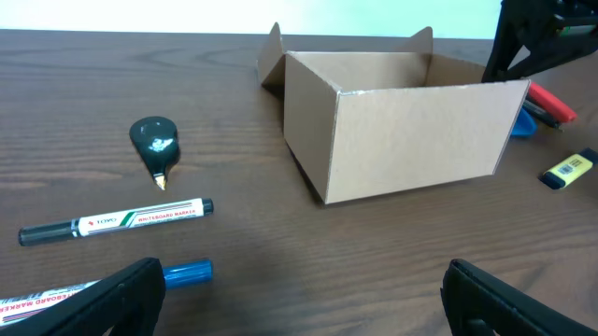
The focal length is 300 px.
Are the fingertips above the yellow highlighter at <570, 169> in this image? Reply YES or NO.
NO

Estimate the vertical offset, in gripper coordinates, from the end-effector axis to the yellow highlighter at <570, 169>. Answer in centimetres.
9.2 cm down

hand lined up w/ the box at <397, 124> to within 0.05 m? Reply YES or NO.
NO

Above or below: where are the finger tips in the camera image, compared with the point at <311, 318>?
above

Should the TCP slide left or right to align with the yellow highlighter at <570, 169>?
right

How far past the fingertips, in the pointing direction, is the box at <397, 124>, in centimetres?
approx. 15.6 cm

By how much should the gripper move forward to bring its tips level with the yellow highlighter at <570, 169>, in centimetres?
approx. 26.4 cm

